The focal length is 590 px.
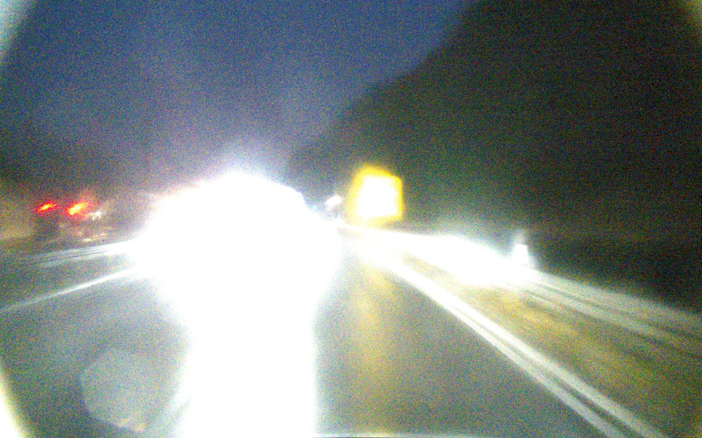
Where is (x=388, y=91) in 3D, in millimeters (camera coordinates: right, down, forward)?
(2337, -8884, 44245)

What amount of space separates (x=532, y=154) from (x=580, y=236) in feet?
23.2

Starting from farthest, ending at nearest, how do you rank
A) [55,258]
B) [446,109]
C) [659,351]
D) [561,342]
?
[55,258], [446,109], [561,342], [659,351]

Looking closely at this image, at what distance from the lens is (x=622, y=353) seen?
571 cm

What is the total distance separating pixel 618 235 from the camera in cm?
1203

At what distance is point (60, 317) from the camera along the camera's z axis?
9.52 metres

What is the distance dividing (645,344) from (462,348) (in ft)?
6.79

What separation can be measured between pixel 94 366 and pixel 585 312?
5.48 meters

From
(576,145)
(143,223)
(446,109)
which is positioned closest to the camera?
(576,145)

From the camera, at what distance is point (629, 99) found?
1539cm

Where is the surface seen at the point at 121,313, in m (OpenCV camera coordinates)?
(-3.83, 1.53, 9.62)

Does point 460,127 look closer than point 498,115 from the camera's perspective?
No

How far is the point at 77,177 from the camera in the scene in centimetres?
3482

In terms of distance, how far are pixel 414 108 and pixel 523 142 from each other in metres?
24.7

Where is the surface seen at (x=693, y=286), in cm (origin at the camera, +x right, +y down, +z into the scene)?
(502, 101, 879)

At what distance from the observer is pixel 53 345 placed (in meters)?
7.30

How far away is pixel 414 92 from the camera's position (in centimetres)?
4394

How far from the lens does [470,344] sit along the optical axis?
7.40m

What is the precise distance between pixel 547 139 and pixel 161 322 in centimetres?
1460

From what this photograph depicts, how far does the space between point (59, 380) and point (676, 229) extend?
33.1 feet

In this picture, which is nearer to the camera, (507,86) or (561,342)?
(561,342)

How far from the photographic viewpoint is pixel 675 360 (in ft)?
16.0

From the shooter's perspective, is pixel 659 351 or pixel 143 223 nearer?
pixel 659 351
